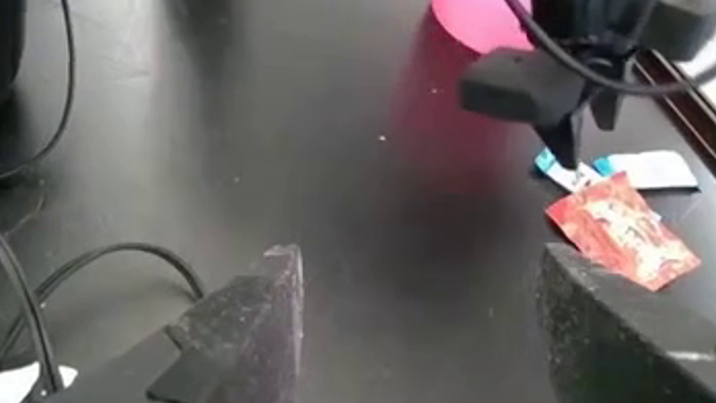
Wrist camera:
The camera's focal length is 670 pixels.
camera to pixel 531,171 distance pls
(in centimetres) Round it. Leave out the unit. 49
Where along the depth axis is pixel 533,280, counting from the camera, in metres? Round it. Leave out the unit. 0.43
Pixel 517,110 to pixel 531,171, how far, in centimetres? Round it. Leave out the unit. 12
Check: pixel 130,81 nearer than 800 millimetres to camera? yes
